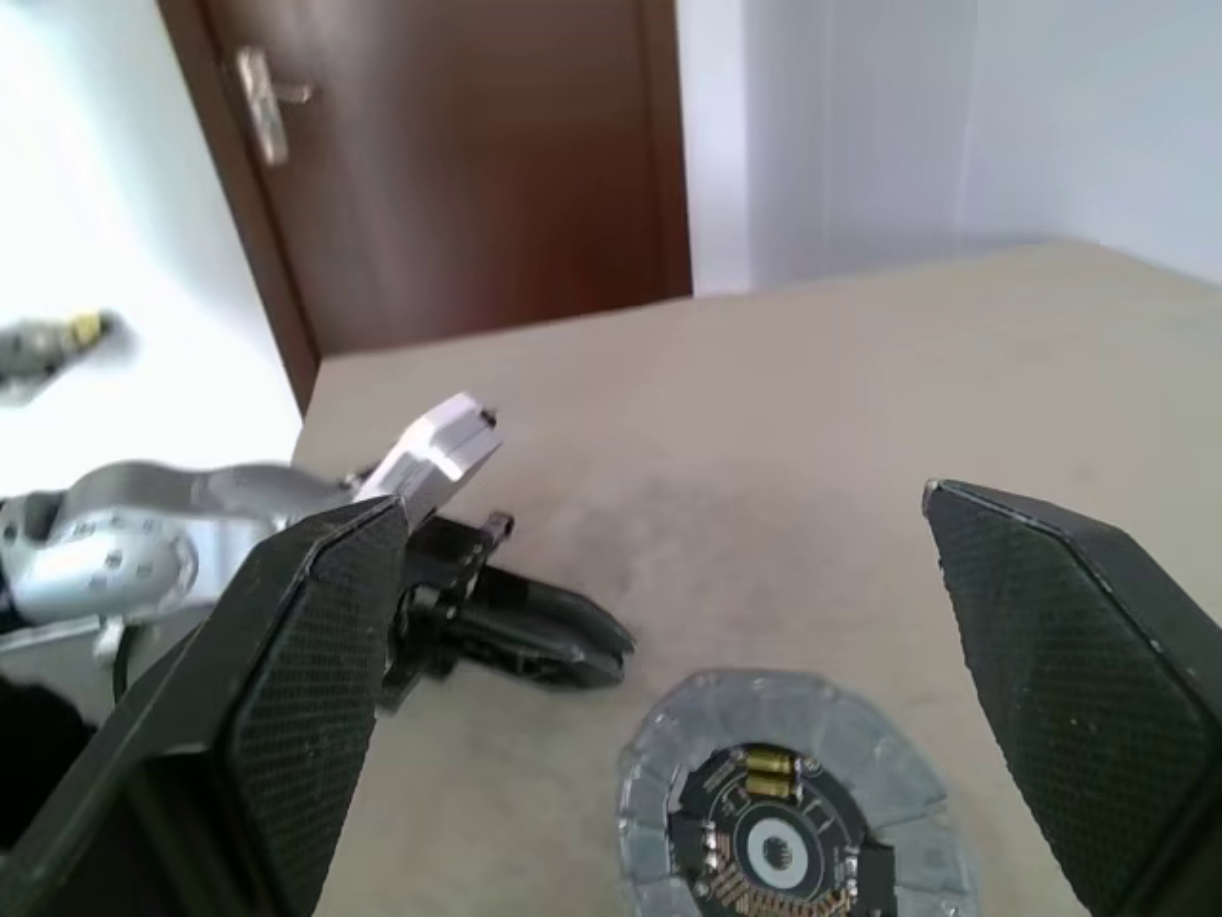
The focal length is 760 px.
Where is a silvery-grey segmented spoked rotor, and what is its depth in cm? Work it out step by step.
Pixel: (774, 797)
Edges: (621, 793), (944, 793)
Size in the image = 944 − 621 = 323 px
True size ≈ 8.3 cm
Distance = focal length × true size / size in the image = 760 × 8.3 / 323 = 19.5 cm
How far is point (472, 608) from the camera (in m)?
0.304
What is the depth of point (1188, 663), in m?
0.060
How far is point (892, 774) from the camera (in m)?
0.171
